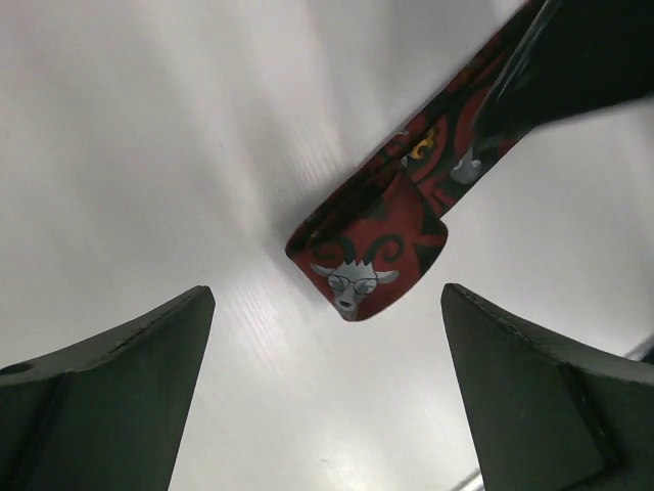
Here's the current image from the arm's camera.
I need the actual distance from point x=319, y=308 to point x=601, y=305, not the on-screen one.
approximately 268mm

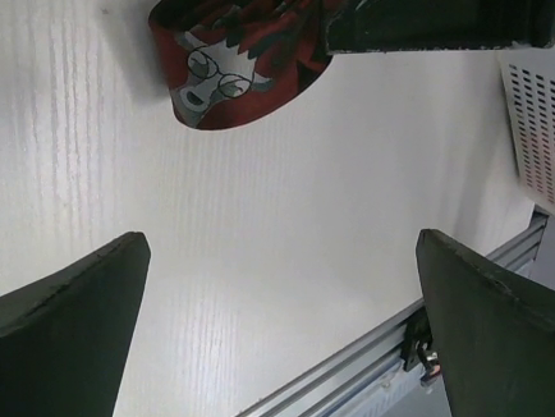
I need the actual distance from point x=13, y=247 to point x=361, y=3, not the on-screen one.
approximately 170mm

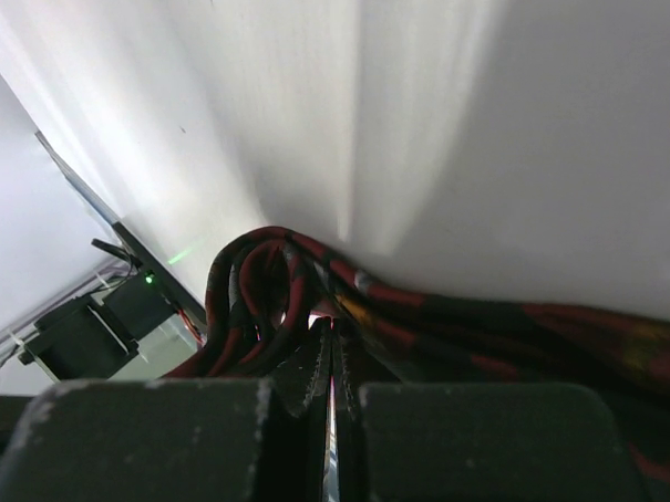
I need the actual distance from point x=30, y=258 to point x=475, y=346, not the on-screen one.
approximately 771mm

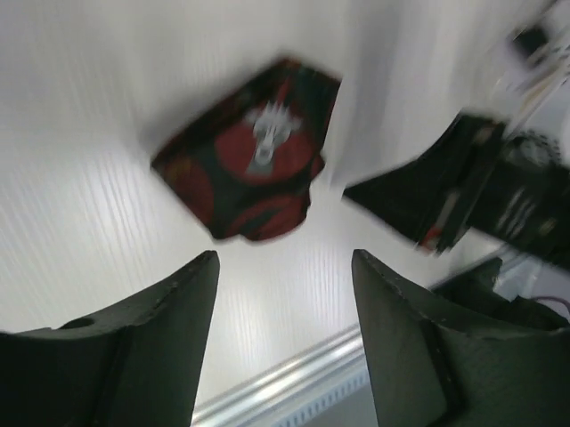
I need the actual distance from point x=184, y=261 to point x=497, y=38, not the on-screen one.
approximately 377mm

